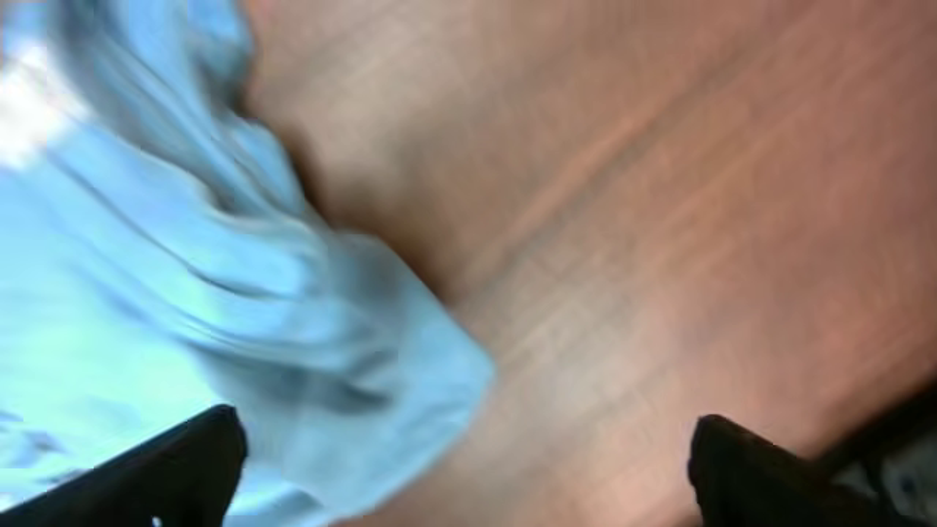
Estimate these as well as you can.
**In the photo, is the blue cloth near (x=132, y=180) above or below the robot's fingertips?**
above

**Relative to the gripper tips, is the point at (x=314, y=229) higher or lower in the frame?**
higher

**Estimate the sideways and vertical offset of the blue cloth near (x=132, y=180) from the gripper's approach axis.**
4.9 inches left / 0.9 inches up

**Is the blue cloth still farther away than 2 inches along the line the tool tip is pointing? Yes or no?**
yes

